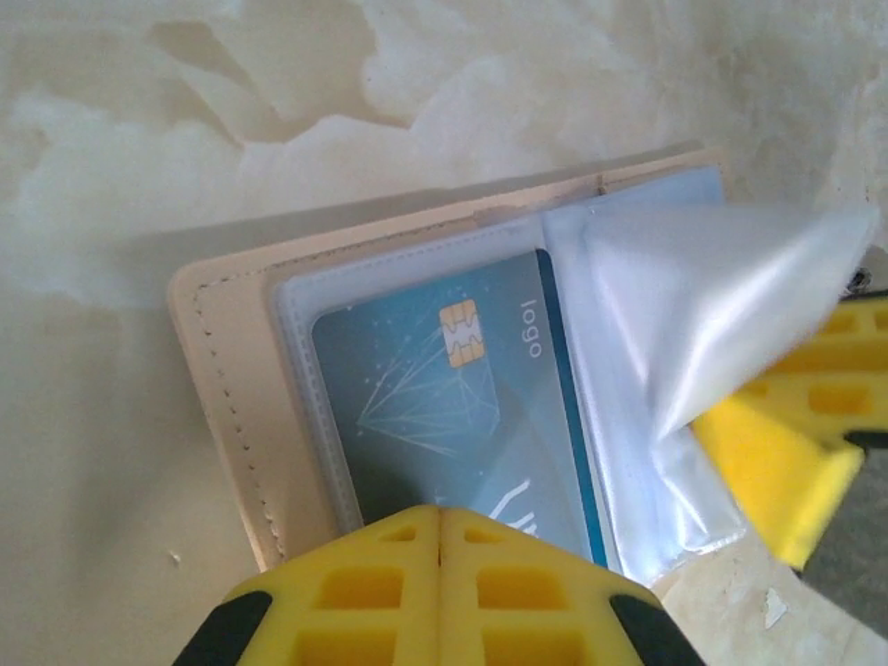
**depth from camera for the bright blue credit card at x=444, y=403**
10.3 cm

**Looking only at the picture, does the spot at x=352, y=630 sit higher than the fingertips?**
no

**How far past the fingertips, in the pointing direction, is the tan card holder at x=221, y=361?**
0.7 cm

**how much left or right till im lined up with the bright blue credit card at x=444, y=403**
0.1 cm right

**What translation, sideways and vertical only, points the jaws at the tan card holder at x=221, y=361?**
3.5 cm left and 3.0 cm up

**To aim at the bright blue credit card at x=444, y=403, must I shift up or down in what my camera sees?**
up

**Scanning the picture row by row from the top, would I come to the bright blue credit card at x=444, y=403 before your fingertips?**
yes

